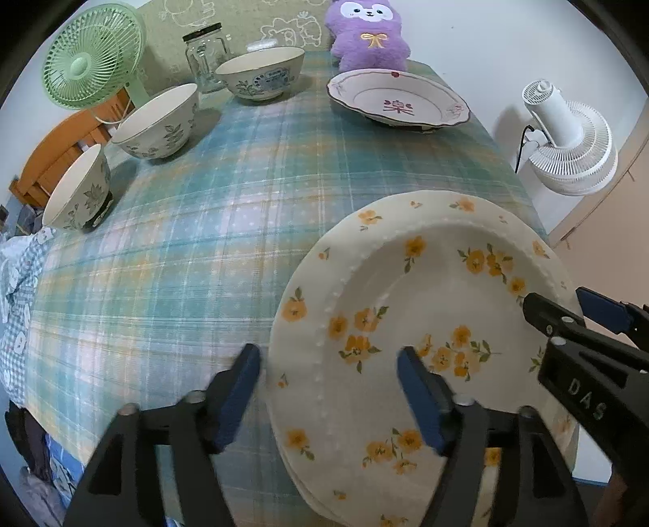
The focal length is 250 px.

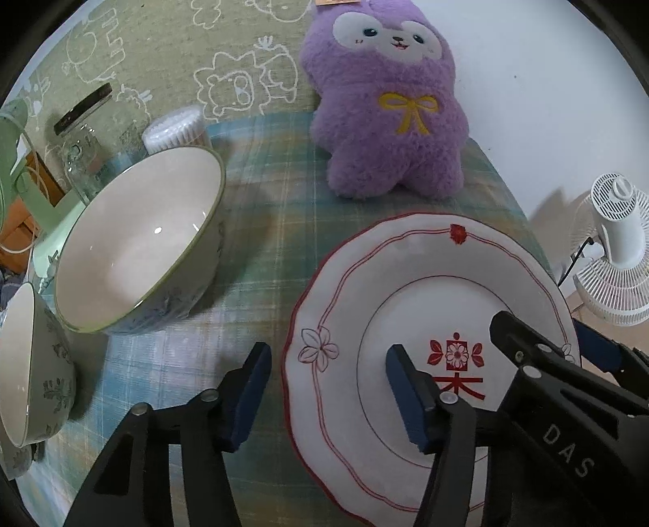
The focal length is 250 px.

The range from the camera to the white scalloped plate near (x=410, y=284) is 14 cm.
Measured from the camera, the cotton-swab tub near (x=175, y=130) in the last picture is 14 cm away.
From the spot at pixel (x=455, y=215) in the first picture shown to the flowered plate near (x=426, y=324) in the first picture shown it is 7 cm.
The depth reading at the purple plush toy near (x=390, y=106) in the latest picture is 13 cm.
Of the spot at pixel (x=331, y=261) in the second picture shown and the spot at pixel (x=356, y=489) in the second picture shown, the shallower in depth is the spot at pixel (x=356, y=489) in the second picture shown.
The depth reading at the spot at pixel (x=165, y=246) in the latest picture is 14 cm.
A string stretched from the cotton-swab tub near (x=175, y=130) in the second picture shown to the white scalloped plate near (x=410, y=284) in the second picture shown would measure 20 cm.
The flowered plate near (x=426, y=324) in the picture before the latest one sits 14 cm from the camera.
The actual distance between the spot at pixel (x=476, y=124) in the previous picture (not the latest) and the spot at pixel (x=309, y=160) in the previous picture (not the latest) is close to 25 cm.
